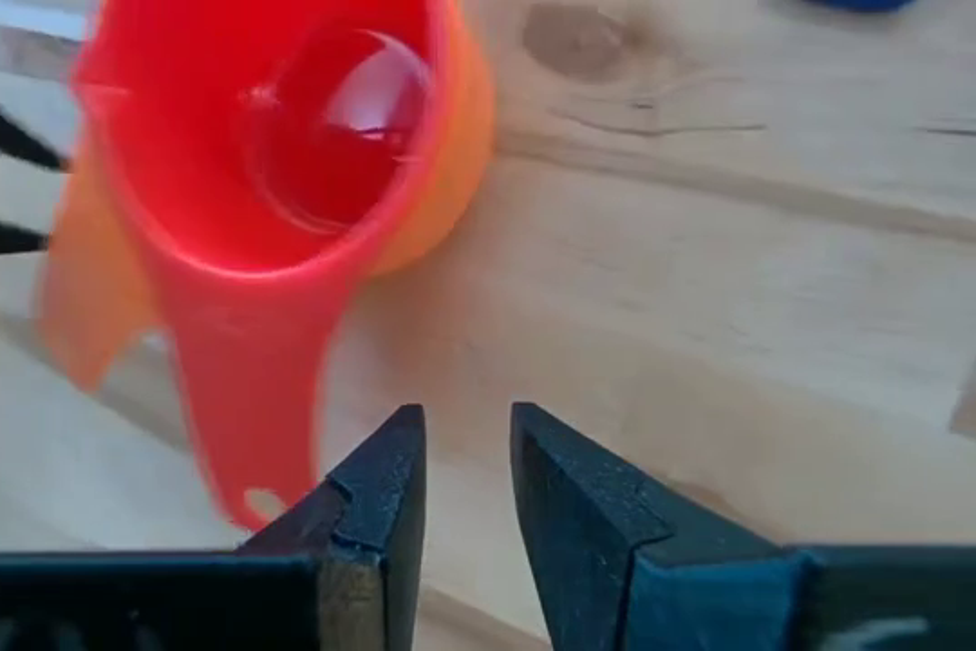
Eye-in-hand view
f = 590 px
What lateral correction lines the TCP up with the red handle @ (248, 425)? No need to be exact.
I'd say 5cm to the left.

